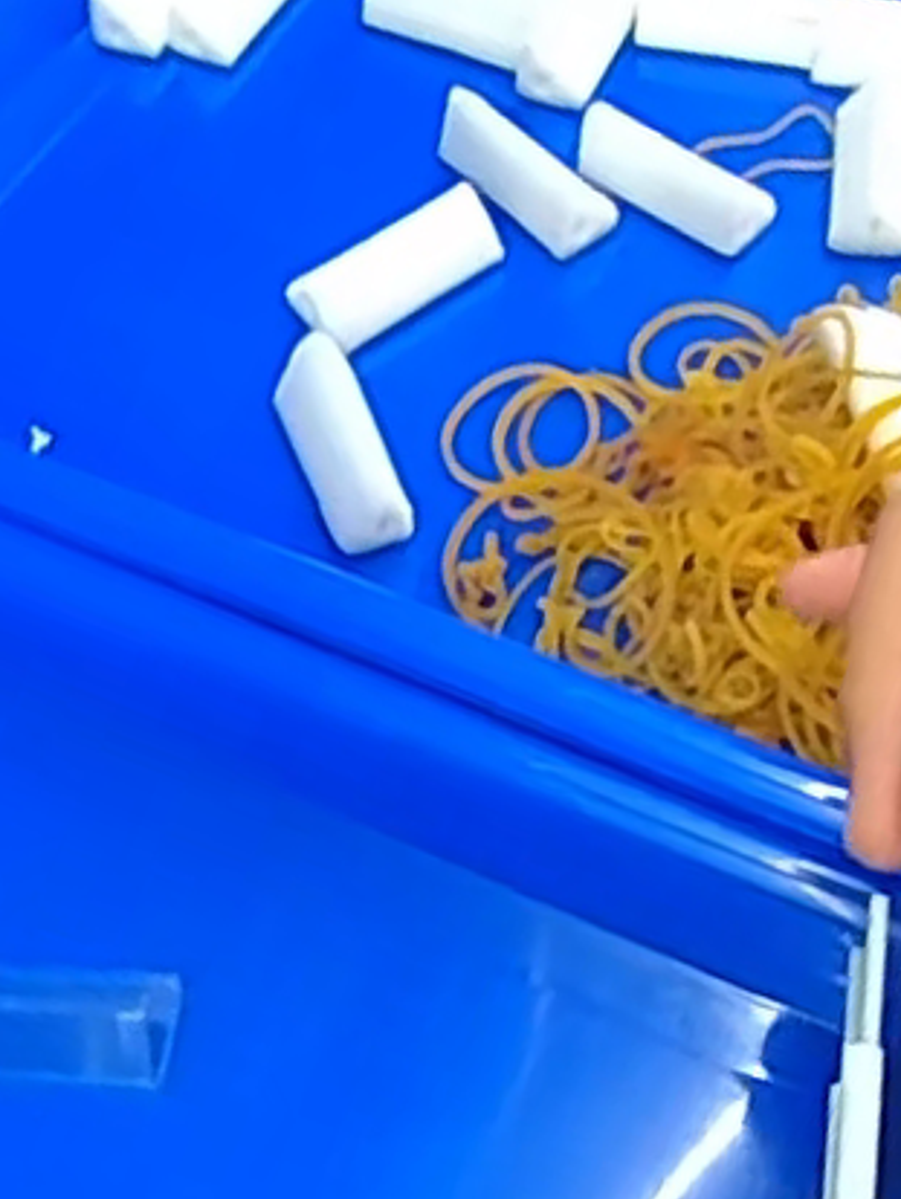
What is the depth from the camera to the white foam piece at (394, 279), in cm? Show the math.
Edge pixels: (303, 328), (491, 218)
True size parallel to the image plane ≈ 4.8 cm
Apparent size = √((491 - 303)² + (328 - 218)²) = 218 px
Focal length ≈ 1640 px
Distance from the camera = focal length · true size / apparent size = 1640 · 4.8 / 218 = 36.1 cm
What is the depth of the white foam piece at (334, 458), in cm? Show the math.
Edge pixels: (296, 344), (383, 551)
True size parallel to the image plane ≈ 4.6 cm
Apparent size = √((383 - 296)² + (551 - 344)²) = 225 px
Distance from the camera = focal length · true size / apparent size = 1640 · 4.6 / 225 = 33.5 cm
